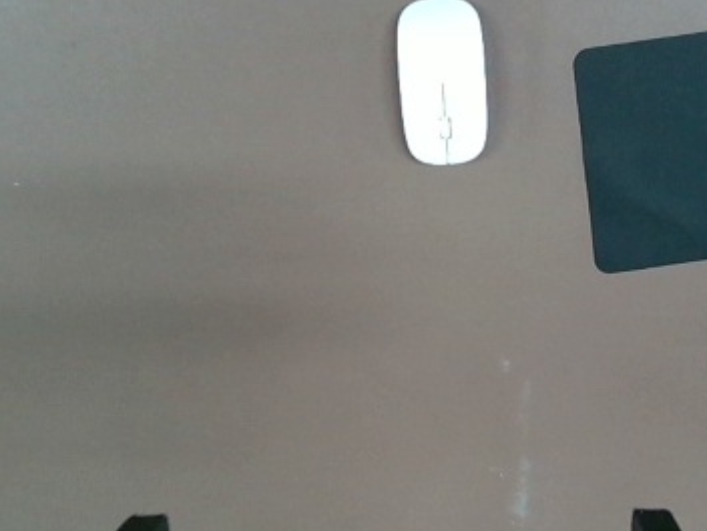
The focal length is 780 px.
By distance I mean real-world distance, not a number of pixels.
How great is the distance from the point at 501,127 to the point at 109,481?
408mm

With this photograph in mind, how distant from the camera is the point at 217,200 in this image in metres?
0.57

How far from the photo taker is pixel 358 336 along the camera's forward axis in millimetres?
588

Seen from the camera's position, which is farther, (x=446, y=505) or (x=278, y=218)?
(x=446, y=505)

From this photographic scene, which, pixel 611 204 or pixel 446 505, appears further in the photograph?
pixel 446 505

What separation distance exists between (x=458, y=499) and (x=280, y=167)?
0.29 meters

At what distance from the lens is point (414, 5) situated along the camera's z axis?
1.687 ft

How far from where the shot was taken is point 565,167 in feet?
1.76

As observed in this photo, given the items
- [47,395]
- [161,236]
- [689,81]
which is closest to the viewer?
[689,81]

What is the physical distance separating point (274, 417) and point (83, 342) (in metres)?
0.15

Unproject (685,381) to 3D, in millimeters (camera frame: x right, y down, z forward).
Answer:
(253, 89, 569)

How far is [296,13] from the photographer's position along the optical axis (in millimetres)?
530

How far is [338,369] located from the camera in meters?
0.60

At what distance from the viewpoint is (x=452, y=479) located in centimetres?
61.2

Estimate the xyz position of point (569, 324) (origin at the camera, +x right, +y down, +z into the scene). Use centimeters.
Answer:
(16.1, 4.4, 56.8)

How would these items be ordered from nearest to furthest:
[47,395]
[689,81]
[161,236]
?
[689,81]
[161,236]
[47,395]

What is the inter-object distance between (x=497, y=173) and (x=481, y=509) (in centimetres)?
26.9

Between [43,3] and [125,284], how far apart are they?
202 millimetres

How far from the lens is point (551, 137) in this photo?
53.3 centimetres

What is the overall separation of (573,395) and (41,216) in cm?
41.2

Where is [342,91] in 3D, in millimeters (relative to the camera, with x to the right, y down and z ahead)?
(-7, -121, 541)

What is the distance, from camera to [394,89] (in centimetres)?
53.7

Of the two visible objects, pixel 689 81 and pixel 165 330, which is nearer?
pixel 689 81
